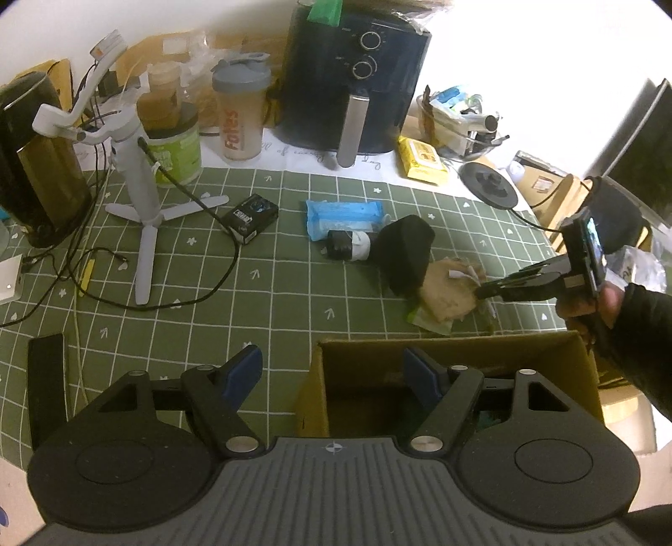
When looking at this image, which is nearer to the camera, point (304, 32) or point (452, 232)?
point (304, 32)

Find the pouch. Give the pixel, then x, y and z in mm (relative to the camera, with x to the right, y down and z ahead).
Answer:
[447, 291], at (155, 16, 405)

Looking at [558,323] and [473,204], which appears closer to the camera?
[558,323]

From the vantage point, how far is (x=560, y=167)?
947 mm

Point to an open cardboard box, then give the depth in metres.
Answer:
[454,350], 0.223 metres

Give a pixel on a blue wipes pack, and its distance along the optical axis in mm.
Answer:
(342, 214), 467 mm

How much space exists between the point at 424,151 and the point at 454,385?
601 mm

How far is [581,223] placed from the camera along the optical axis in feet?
0.81

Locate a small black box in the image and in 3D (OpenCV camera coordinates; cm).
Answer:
(251, 216), at (-11.3, -8.8, 41.7)

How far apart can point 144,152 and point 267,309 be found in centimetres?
23.6

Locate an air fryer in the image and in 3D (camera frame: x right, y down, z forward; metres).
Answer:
(353, 80), at (0.032, -0.325, 0.432)

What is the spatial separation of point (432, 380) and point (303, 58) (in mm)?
515

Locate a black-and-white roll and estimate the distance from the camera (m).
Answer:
(348, 248), 0.414 m

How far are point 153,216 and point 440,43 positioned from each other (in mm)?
829

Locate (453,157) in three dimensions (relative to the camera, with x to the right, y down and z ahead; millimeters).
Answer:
(277, -283, 643)

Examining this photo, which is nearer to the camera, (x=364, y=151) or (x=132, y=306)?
(x=132, y=306)

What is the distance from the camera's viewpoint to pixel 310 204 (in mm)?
467

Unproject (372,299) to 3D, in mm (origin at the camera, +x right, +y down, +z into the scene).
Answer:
(53, 26, 413)

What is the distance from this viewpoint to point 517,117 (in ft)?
2.64

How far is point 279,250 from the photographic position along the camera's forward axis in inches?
16.81

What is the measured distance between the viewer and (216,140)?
1.770 ft

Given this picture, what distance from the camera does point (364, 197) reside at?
1.713ft

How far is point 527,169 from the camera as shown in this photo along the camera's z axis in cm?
92.1
